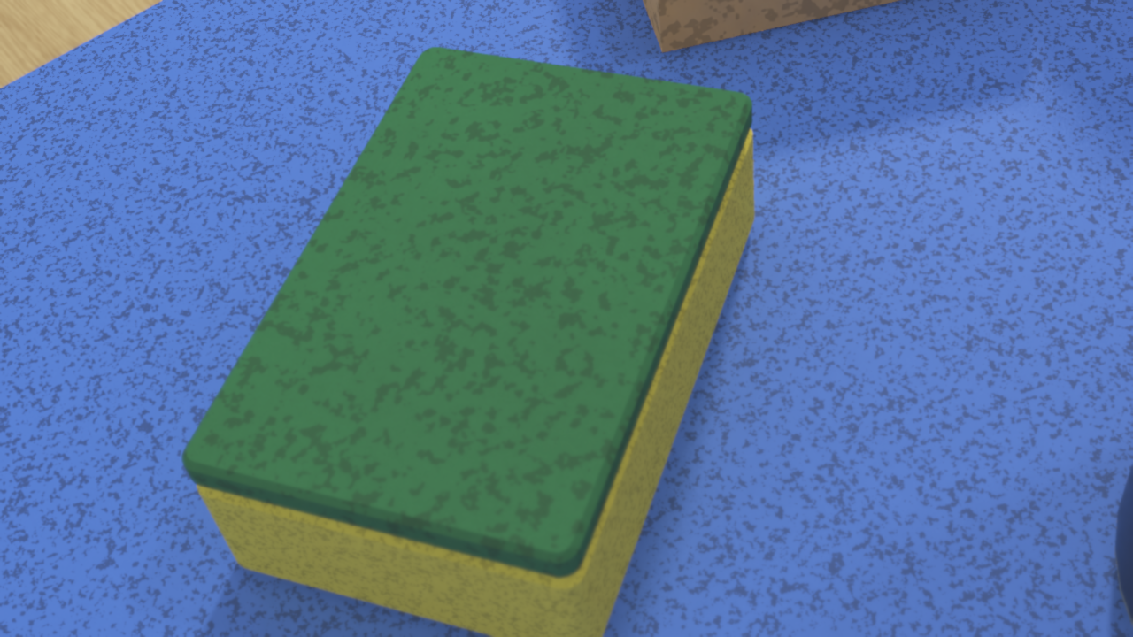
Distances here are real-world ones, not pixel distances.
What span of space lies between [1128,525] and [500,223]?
0.103 meters

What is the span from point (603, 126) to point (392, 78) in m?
0.076

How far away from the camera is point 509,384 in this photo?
0.217 meters

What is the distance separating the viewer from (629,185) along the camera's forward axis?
239 mm

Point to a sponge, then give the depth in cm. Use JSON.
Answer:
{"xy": [487, 346], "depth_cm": 22.2}

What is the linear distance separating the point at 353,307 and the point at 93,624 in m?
0.065

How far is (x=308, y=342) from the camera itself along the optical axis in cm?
22.6

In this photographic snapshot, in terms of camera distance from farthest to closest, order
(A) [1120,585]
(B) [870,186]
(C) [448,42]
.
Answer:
(C) [448,42], (B) [870,186], (A) [1120,585]

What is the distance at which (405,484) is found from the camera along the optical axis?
0.207 m

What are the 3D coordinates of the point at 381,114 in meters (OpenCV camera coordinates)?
(-0.037, -0.041, 0.303)

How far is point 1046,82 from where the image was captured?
0.288 metres

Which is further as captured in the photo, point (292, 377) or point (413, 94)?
point (413, 94)

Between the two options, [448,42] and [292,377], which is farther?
[448,42]

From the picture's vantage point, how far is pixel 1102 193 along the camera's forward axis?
0.879 ft

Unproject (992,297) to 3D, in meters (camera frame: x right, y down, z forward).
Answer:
(0.073, -0.004, 0.256)

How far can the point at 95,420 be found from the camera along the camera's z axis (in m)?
0.261

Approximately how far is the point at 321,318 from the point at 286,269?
5.3 centimetres

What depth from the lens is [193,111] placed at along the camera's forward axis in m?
0.310
